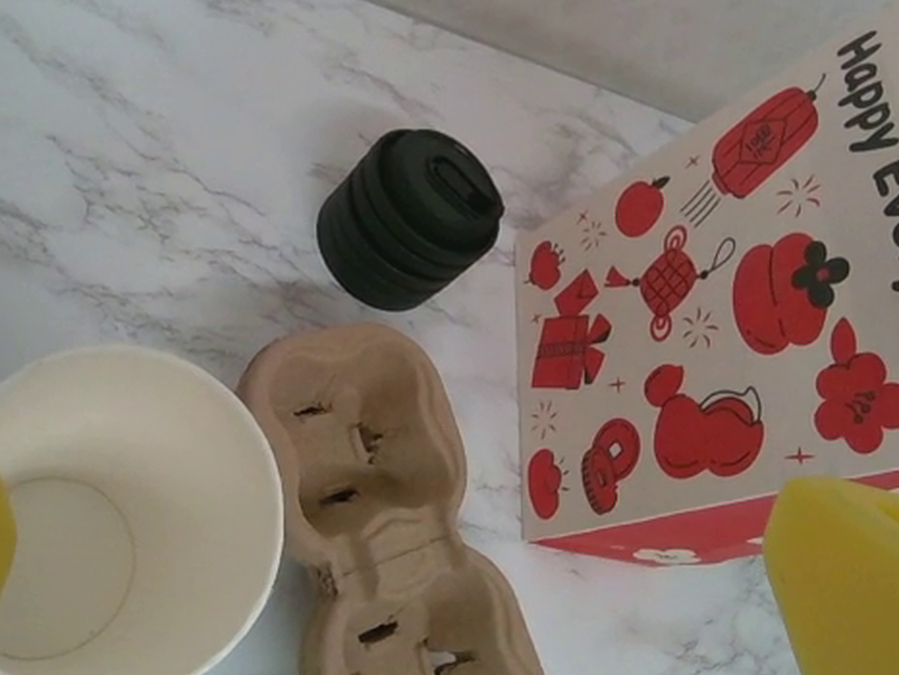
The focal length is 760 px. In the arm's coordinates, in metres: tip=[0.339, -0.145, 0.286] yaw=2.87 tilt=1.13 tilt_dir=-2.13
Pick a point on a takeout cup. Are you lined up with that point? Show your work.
Takeout cup: pixel (139, 471)
Spot straight below the gripper: (54, 637)
Error right in the image ~ 0.007 m
Error up in the image ~ 0.048 m
Image right, in the arm's axes = (cos(yaw), sin(yaw)) = (cos(2.87), sin(2.87)) = (-0.963, 0.268)
Image up, in the arm's axes = (-sin(yaw), cos(yaw)) = (-0.268, -0.963)
Move = error right * image right + error up * image up = 0.007 * (-0.963, 0.268) + 0.048 * (-0.268, -0.963) = (-0.020, -0.044) m
Target = tip + move = (0.339, -0.145) + (-0.020, -0.044) = (0.319, -0.189) m
Distance to move = sqrt((-0.020)**2 + (-0.044)**2) = 0.048 m
Lined up (within 0.02 m)? 0.048 >= 0.02, so no
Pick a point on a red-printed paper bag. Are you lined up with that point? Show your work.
Red-printed paper bag: pixel (747, 317)
Spot straight below the gripper: (54, 637)
Error right in the image ~ 0.260 m
Error up in the image ~ 0.144 m
Image right, in the arm's axes = (cos(yaw), sin(yaw)) = (cos(2.87), sin(2.87)) = (-0.963, 0.268)
Image up, in the arm's axes = (-sin(yaw), cos(yaw)) = (-0.268, -0.963)
Move = error right * image right + error up * image up = 0.260 * (-0.963, 0.268) + 0.144 * (-0.268, -0.963) = (-0.289, -0.069) m
Target = tip + move = (0.339, -0.145) + (-0.289, -0.069) = (0.050, -0.214) m
Distance to move = sqrt((-0.289)**2 + (-0.069)**2) = 0.297 m
Lined up (within 0.02 m)? 0.297 >= 0.02, so no
